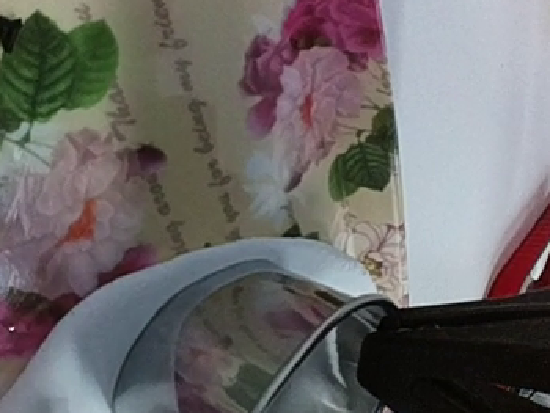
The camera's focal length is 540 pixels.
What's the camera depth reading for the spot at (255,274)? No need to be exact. I'd say 12 centimeters.
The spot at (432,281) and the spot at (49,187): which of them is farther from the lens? The farther one is the spot at (432,281).
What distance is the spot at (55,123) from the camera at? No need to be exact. Estimated at 8 centimeters.
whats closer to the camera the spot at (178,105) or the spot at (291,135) That would be the spot at (178,105).
